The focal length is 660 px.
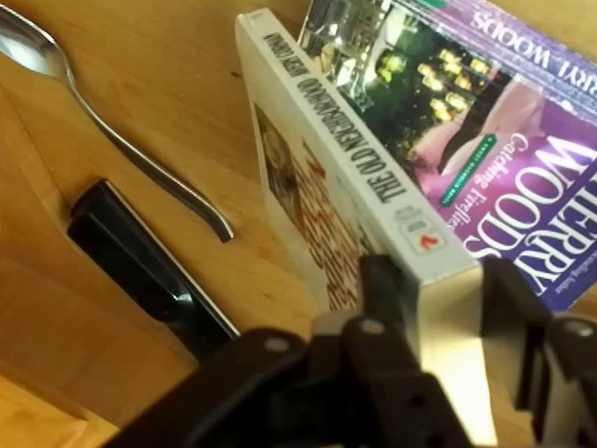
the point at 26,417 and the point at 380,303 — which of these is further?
the point at 26,417

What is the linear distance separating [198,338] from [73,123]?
0.177 meters

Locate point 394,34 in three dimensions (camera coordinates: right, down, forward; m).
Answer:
(0.039, -0.077, 0.267)

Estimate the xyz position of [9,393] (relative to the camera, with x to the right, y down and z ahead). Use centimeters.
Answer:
(-14.6, 8.6, 33.5)

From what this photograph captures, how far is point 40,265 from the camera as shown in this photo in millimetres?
561

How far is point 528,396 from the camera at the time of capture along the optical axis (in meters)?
0.138

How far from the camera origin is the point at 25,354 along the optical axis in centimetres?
52.6

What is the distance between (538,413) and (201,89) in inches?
11.27

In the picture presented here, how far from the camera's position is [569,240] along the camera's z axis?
0.289m

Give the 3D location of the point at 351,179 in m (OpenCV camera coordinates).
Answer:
(0.015, -0.013, 0.186)

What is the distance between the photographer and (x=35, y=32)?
39.1 cm

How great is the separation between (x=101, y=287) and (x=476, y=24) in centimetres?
38.5

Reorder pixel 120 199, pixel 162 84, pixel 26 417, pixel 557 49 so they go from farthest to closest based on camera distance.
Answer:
pixel 120 199 > pixel 162 84 > pixel 26 417 > pixel 557 49

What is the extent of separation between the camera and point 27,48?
40.1 cm

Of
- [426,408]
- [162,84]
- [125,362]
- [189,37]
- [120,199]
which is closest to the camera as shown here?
[426,408]

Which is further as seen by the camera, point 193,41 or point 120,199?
point 120,199

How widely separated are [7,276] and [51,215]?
0.327ft

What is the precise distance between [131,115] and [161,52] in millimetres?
59

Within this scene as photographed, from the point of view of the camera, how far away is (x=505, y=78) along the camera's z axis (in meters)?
0.259

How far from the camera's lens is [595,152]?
259 millimetres

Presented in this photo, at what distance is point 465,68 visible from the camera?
0.263 m

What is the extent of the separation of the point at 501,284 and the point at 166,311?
36.4 cm

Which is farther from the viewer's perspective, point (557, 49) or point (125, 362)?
point (125, 362)
